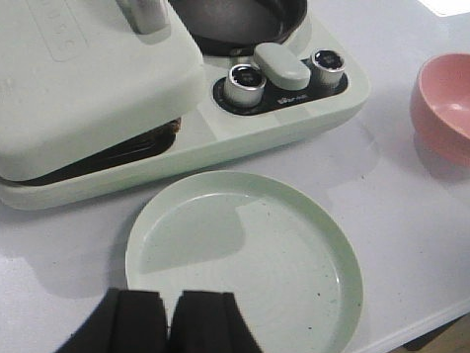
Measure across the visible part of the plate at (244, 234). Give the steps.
Actual span ≈ 18.4 cm
Edges: (148, 203), (356, 323)
Span in the image = sqrt((356 - 148)^2 + (323 - 203)^2) = 240 px
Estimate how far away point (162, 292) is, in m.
0.372
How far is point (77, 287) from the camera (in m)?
0.372
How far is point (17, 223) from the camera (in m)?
0.398
